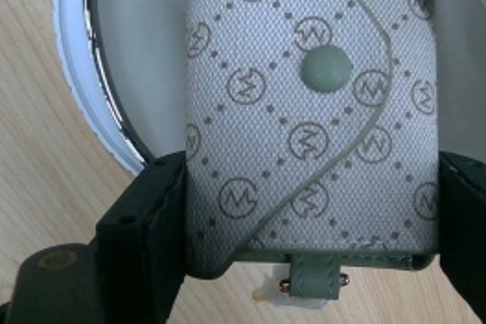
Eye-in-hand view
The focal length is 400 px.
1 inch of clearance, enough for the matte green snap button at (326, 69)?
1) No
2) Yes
2) Yes
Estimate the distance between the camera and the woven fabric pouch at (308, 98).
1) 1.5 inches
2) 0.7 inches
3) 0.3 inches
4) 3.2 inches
4) 3.2 inches
